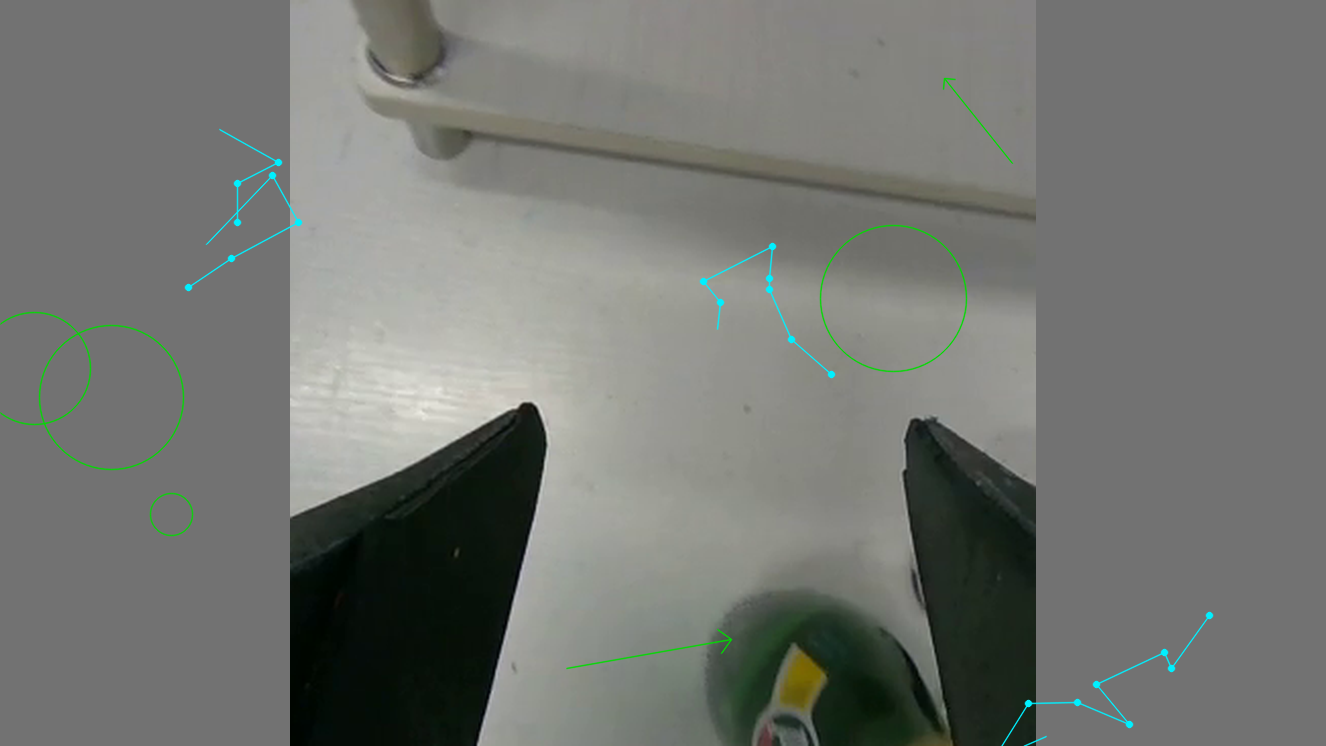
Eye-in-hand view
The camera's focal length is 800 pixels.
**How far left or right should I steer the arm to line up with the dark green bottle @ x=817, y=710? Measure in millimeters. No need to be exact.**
I'd say 24 mm to the right.

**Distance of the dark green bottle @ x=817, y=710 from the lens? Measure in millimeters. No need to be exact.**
About 216 mm.

